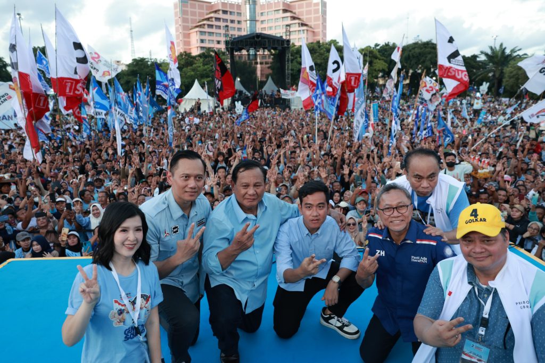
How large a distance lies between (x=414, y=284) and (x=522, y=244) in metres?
4.73

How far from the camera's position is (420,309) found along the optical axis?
2162 mm

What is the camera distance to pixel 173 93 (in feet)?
41.9

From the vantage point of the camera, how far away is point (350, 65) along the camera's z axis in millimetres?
11039

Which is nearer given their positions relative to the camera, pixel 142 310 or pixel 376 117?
pixel 142 310

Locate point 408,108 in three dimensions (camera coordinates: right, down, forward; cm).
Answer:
(1112, -594, 2917)

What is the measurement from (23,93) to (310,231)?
8.18 meters

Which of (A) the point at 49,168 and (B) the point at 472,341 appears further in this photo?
(A) the point at 49,168

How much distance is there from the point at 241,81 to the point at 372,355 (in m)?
48.4

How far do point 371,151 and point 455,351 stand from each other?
939cm

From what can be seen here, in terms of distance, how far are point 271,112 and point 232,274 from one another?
2511cm

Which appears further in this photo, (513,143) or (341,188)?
(513,143)

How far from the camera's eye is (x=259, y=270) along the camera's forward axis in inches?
121

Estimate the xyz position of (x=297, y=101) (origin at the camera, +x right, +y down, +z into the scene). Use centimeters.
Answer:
(298, -945, 4209)

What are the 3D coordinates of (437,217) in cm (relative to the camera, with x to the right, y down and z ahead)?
(152, 34, 330)

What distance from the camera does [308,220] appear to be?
119 inches

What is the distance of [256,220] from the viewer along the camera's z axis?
308 cm

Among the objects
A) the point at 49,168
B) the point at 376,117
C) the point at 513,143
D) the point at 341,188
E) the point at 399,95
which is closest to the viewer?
the point at 341,188

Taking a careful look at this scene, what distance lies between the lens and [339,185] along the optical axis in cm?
725

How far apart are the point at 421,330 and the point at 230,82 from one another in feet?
37.3

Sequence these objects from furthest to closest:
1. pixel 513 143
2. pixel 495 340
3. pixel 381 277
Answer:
pixel 513 143 → pixel 381 277 → pixel 495 340

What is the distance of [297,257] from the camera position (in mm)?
3295

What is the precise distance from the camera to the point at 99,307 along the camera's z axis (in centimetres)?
207
